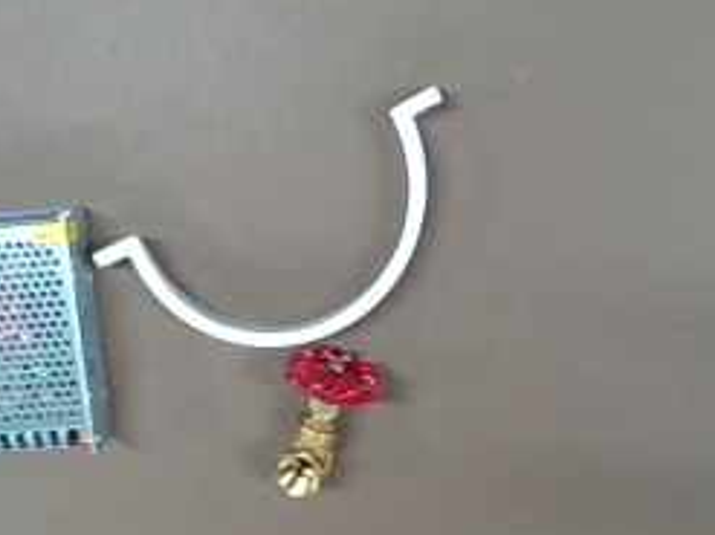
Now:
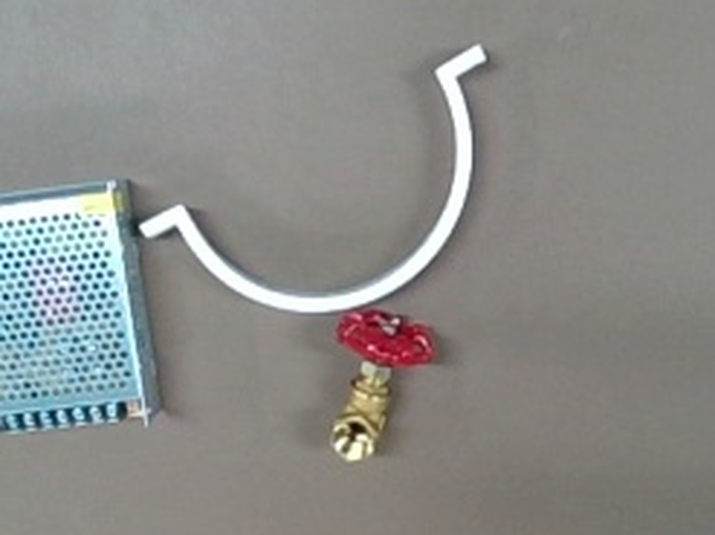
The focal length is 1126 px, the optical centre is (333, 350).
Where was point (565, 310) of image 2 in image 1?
[517, 353]
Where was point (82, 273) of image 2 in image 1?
[33, 301]
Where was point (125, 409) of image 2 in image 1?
[76, 435]
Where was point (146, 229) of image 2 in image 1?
[98, 259]
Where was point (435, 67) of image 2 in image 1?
[391, 107]
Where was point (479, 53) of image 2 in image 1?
[435, 94]
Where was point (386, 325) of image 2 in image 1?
[335, 362]
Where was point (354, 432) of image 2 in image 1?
[301, 467]
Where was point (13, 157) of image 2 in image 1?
out of view
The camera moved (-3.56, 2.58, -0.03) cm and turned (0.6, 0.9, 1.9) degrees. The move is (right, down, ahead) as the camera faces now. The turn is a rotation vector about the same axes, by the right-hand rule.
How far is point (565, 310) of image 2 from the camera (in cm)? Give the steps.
In image 1: (517, 353)
Lens distortion: small
With the camera's turn undone = (517, 353) rotated by (-0.6, -0.9, -1.9) degrees = (499, 359)
Parallax in x = 499 - 565 = -66 px
Pixels from centre = 499 - 333 = 166 px
Depth = (focal length * move right - pixels from centre * move ahead) / parallax = (1126 * (-3.56) - 166 * (-0.03)) / (-66) = (-4008.56 - (-4.98)) / (-66) = -4003.58 / (-66) = 60.7 cm
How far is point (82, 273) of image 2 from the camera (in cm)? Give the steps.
In image 1: (33, 301)
Lens distortion: small
With the camera's turn undone = (33, 301) rotated by (-0.6, -0.9, -1.9) degrees = (13, 323)
Parallax in x = 13 - 82 = -69 px
Pixels from centre = 13 - 333 = -320 px
Depth = (focal length * move right - pixels from centre * move ahead) / parallax = (1126 * (-3.56) - (-320) * (-0.03)) / (-69) = (-4008.56 - 9.6) / (-69) = -4018.16 / (-69) = 58.2 cm
